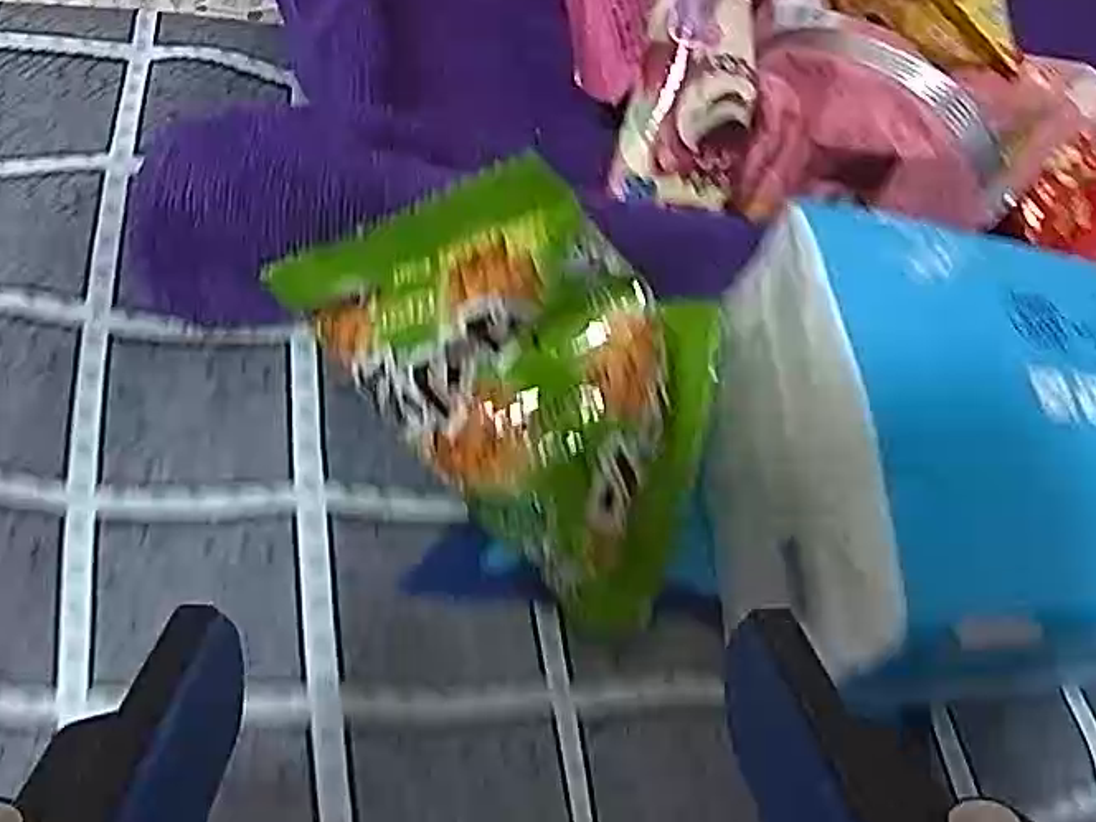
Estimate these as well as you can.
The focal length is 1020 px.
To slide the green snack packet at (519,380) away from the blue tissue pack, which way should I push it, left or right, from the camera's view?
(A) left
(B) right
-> (A) left
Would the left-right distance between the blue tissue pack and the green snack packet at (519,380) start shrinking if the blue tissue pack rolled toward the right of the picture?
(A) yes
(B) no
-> (B) no
